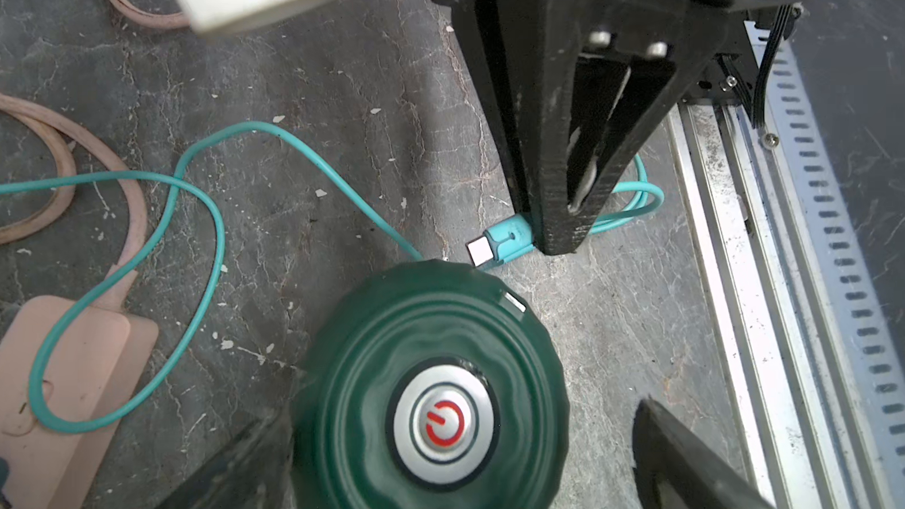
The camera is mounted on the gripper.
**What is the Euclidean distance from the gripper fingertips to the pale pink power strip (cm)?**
My estimate: 16.2 cm.

